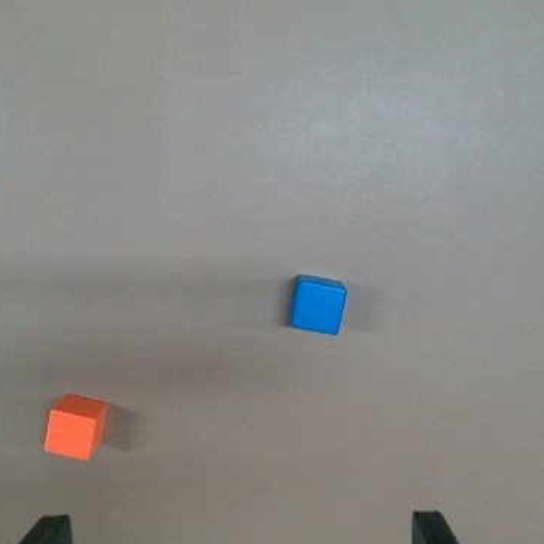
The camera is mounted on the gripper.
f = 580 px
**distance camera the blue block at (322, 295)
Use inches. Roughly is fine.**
Maybe 23 in.

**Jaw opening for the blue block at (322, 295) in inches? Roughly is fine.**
roughly 2 in

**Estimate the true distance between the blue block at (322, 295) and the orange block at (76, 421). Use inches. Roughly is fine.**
Roughly 12 in.

